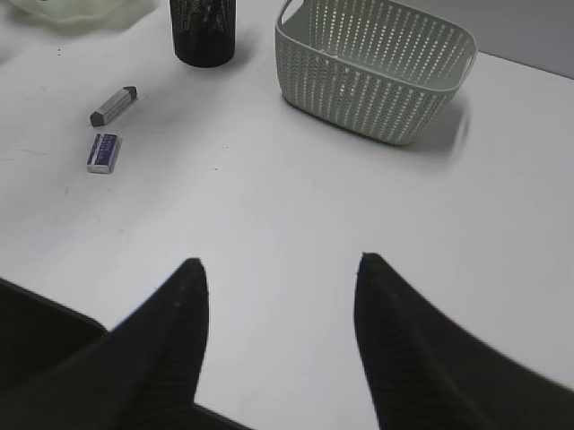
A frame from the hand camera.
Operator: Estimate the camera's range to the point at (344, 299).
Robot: 37.2 cm
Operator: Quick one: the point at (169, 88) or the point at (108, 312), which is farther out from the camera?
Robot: the point at (169, 88)
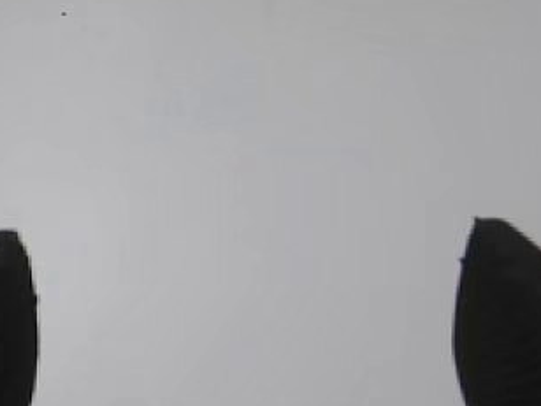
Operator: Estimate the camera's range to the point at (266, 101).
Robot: 40.7 cm
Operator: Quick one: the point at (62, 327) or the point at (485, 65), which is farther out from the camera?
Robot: the point at (485, 65)
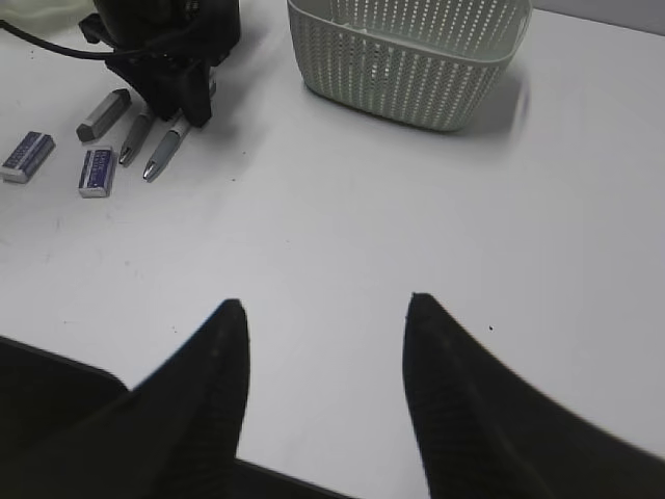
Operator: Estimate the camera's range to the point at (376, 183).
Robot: 44.5 cm
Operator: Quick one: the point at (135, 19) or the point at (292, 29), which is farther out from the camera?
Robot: the point at (292, 29)
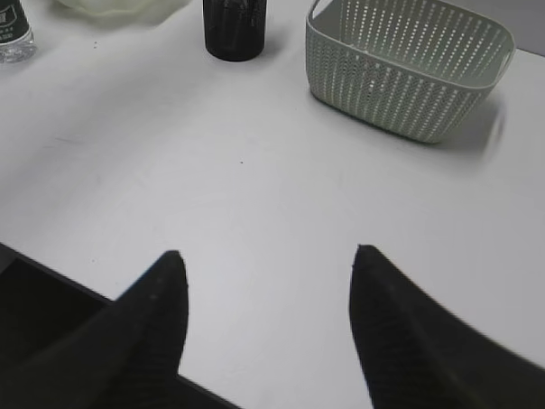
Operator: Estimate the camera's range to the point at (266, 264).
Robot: 38.4 cm
